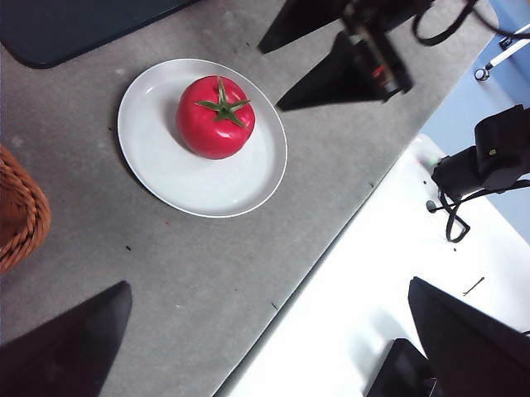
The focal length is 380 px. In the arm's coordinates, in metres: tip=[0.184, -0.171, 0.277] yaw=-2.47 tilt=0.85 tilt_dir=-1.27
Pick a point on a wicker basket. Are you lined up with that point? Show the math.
Wicker basket: at (25, 208)
Going straight down, the gripper lands at: (165, 339)
Offset right in the image ≈ -0.118 m
Offset up in the image ≈ 0.083 m
Image right, in the arm's axes = (cos(yaw), sin(yaw)) = (cos(-2.47), sin(-2.47)) = (-0.783, -0.622)
Image up, in the arm's axes = (-sin(yaw), cos(yaw)) = (0.622, -0.783)
Move = offset right × image right + offset up × image up = -0.118 × (-0.783, -0.622) + 0.083 × (0.622, -0.783) = (0.144, 0.008) m
Goal = tip + move = (0.184, -0.171) + (0.144, 0.008) = (0.328, -0.163) m
Length of the move = √(0.144² + 0.008²) = 0.144 m
Lined up (within 0.02 m)? 0.144 ≥ 0.02, so no
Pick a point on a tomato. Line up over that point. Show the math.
Tomato: at (216, 119)
Going straight down, the gripper lands at: (165, 339)
Offset right in the image ≈ 0.019 m
Offset up in the image ≈ 0.199 m
Image right, in the arm's axes = (cos(yaw), sin(yaw)) = (cos(-2.47), sin(-2.47)) = (-0.783, -0.622)
Image up, in the arm's axes = (-sin(yaw), cos(yaw)) = (0.622, -0.783)
Move = offset right × image right + offset up × image up = 0.019 × (-0.783, -0.622) + 0.199 × (0.622, -0.783) = (0.109, -0.168) m
Goal = tip + move = (0.184, -0.171) + (0.109, -0.168) = (0.293, -0.339) m
Length of the move = √(0.109² + (-0.168)²) = 0.200 m
Lined up to begin with (within 0.02 m)? 0.200 ≥ 0.02, so no
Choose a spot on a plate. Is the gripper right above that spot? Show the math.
Plate: at (225, 188)
Going straight down, the gripper lands at: (165, 339)
Offset right in the image ≈ 0.046 m
Offset up in the image ≈ 0.156 m
Image right, in the arm's axes = (cos(yaw), sin(yaw)) = (cos(-2.47), sin(-2.47)) = (-0.783, -0.622)
Image up, in the arm's axes = (-sin(yaw), cos(yaw)) = (0.622, -0.783)
Move = offset right × image right + offset up × image up = 0.046 × (-0.783, -0.622) + 0.156 × (0.622, -0.783) = (0.061, -0.151) m
Goal = tip + move = (0.184, -0.171) + (0.061, -0.151) = (0.245, -0.322) m
Length of the move = √(0.061² + (-0.151)²) = 0.163 m
Lined up (within 0.02 m)? 0.163 ≥ 0.02, so no
